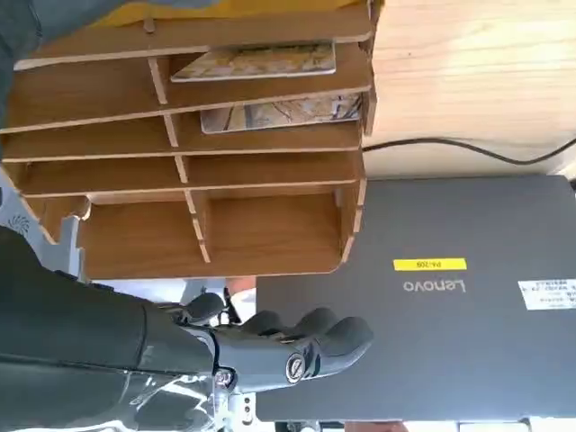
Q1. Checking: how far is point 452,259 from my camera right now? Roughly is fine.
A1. Looks like 41 centimeters.

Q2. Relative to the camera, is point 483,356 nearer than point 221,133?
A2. No

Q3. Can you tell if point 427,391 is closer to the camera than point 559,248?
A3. Yes

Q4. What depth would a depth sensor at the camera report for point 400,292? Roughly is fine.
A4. About 39 centimeters from the camera.

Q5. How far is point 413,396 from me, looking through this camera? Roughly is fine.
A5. Around 34 centimeters.

